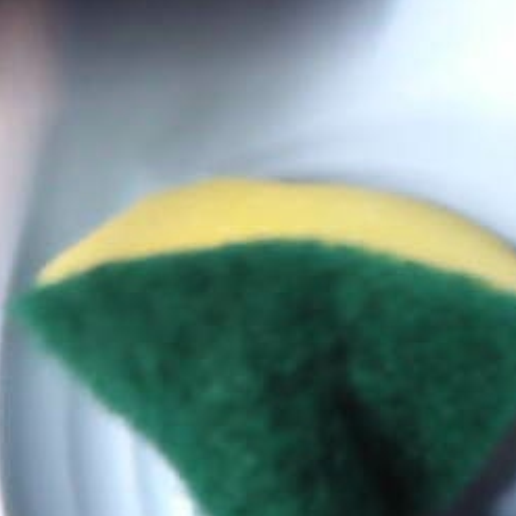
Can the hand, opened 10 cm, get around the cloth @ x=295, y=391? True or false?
true

